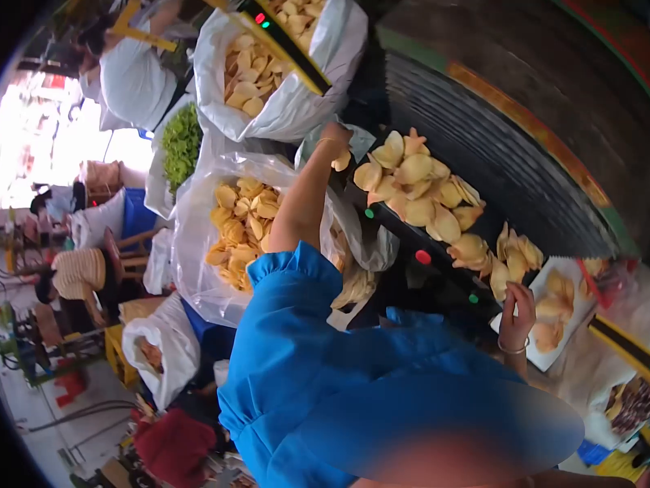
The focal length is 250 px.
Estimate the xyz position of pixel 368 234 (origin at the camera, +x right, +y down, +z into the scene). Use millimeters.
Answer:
(143, -33, 830)

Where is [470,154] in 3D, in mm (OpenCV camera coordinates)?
(257, -164, 376)

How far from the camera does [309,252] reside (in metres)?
0.29

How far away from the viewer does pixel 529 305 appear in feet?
1.02

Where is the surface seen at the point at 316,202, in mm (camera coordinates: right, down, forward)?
(-16, -70, 424)

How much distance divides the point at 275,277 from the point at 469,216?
1.433 feet

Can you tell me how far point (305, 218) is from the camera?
0.39 meters

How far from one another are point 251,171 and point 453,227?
20.52 inches

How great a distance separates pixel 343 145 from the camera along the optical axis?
0.53 m

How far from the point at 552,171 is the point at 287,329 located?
377 millimetres

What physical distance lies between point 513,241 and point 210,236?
970 millimetres

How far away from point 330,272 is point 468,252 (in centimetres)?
34.2

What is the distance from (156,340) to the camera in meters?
1.07

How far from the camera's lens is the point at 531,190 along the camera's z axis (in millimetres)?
289

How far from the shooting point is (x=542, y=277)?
0.46m

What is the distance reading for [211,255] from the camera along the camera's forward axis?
83.0 cm

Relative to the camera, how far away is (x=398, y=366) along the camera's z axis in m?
0.19

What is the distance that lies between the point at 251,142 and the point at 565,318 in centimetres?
121.3
